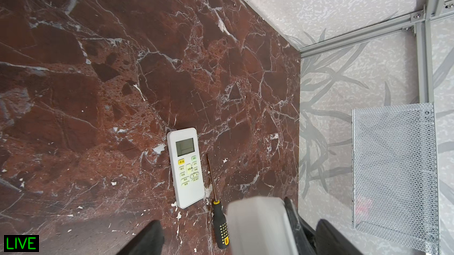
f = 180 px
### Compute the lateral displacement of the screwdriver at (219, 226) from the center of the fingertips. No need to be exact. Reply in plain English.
The horizontal offset in the image from the tool tip to the screwdriver at (219, 226) is 4 cm to the left.

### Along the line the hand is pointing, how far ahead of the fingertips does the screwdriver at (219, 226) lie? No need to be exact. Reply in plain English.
Measured along the approach axis, the fingertips are short of the screwdriver at (219, 226) by 19 cm.

